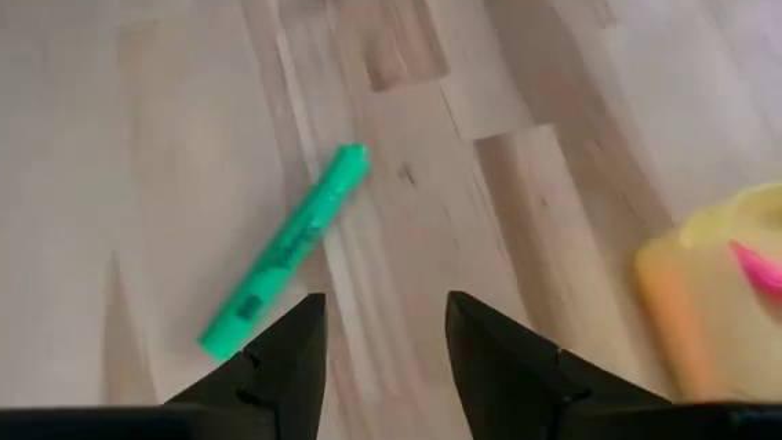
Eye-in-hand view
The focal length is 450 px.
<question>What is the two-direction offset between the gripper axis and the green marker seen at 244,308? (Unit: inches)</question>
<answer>2 in to the left, 2 in down</answer>
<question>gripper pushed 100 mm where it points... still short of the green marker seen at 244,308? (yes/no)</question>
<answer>No</answer>
